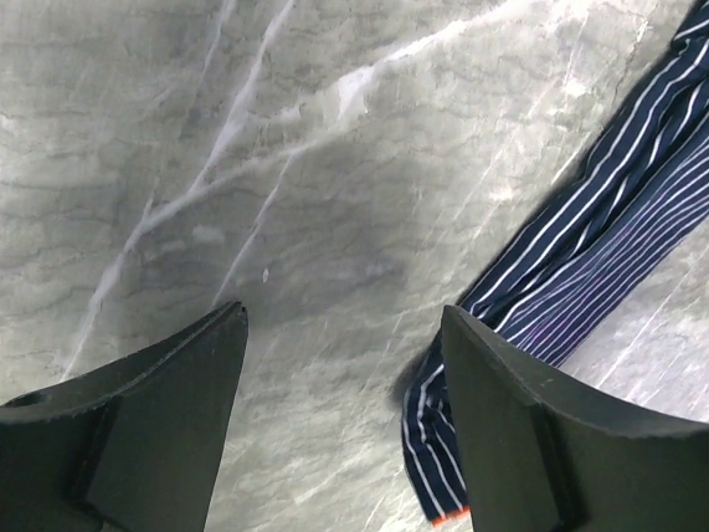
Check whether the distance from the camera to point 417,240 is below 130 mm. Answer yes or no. No
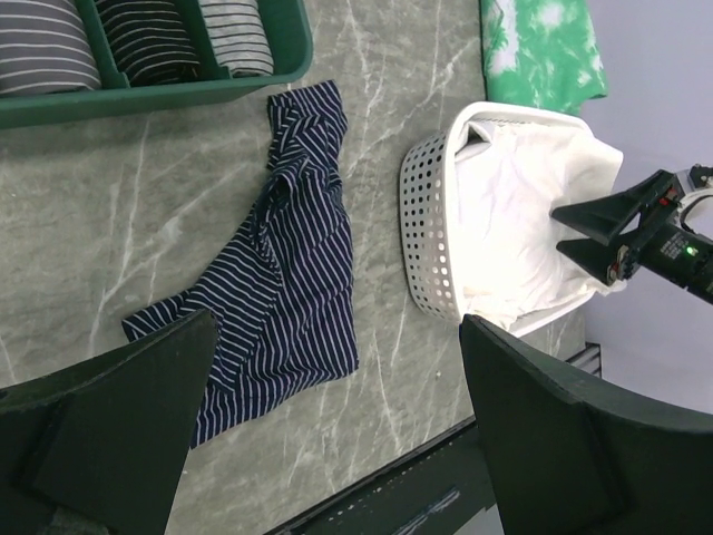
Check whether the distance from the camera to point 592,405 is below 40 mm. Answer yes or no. No
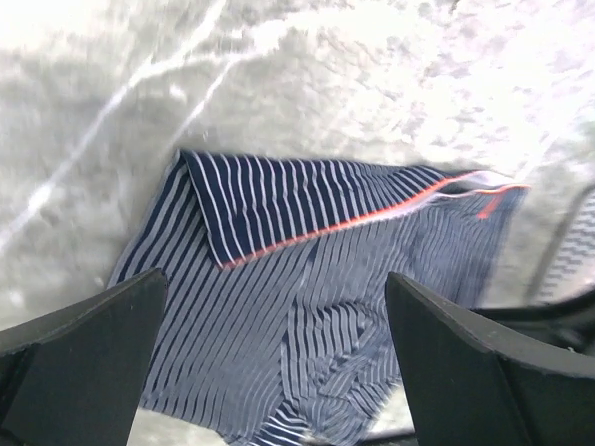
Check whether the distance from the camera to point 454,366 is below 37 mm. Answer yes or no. No
